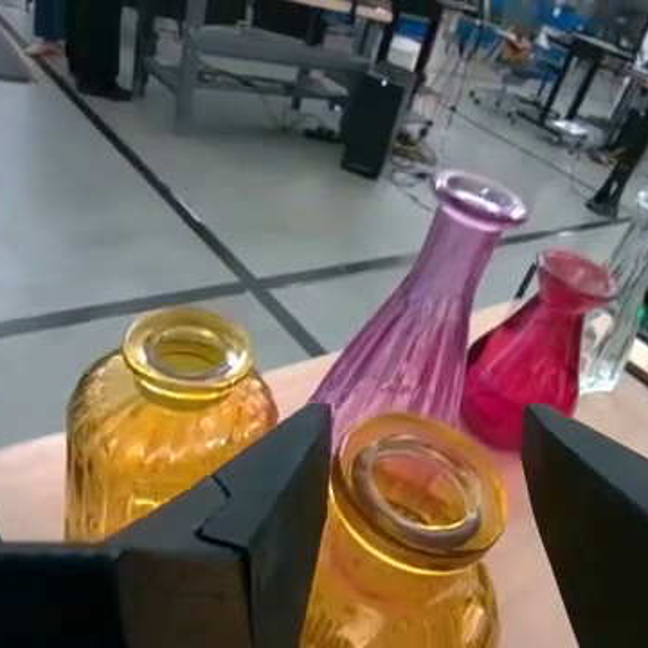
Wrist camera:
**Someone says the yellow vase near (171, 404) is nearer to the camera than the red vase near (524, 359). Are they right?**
yes

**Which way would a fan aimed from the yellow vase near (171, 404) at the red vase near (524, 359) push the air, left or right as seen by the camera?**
right

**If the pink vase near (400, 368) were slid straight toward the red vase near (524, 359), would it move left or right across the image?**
right

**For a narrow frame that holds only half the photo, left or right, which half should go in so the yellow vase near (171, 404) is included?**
left

